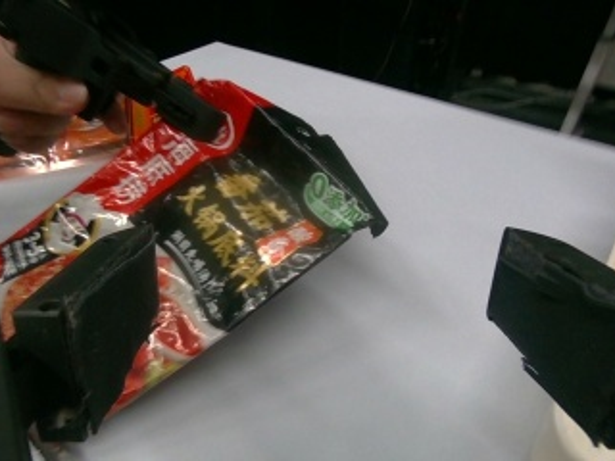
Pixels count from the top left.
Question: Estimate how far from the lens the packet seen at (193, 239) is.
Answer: 227 mm

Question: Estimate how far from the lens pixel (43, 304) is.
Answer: 62 mm

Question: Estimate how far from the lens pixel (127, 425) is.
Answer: 209 mm

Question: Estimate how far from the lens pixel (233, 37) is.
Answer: 1571 mm

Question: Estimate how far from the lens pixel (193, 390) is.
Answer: 223 mm

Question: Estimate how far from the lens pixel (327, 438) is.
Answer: 205 mm

